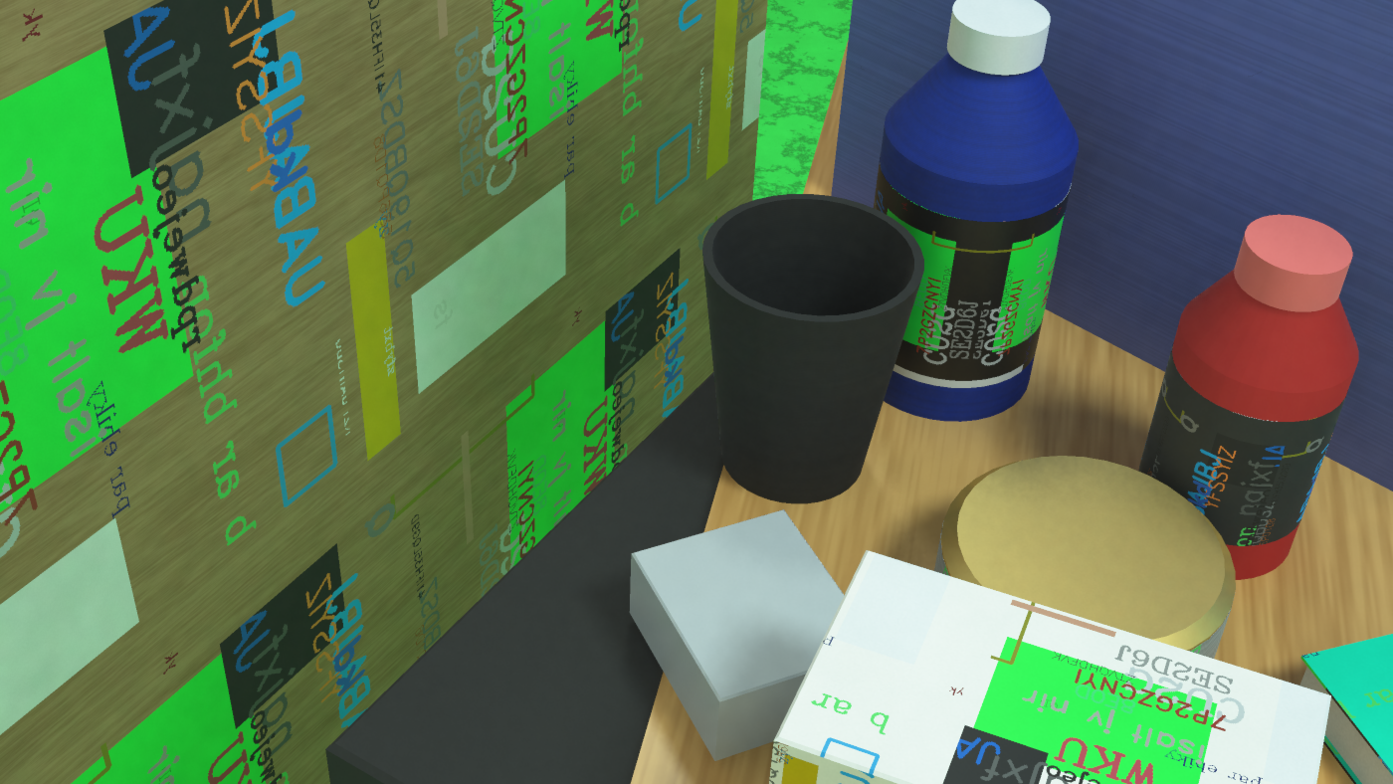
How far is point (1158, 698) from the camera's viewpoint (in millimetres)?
409

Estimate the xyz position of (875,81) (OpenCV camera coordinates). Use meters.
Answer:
(0.068, -0.118, 0.664)

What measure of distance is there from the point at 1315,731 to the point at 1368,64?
220mm

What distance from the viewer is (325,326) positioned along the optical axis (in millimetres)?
967

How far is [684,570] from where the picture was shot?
50.5 cm

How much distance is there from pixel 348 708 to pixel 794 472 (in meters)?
0.671

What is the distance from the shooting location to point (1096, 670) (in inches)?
16.34

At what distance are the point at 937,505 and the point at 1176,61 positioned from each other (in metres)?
0.164

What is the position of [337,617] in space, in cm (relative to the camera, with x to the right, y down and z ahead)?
(-22.4, 14.0, 109.2)

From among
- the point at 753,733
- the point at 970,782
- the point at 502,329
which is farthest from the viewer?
the point at 502,329

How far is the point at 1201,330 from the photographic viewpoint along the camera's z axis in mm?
513

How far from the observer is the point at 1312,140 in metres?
0.547

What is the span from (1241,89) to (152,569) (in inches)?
24.06

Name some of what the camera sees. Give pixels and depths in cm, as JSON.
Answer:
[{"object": "bottle", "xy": [1258, 388], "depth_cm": 50.1}, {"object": "block", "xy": [734, 624], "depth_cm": 48.9}]

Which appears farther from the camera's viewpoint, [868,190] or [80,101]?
[80,101]

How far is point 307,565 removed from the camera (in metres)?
1.041

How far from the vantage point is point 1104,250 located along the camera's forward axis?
2.045 feet

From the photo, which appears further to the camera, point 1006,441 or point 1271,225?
point 1006,441
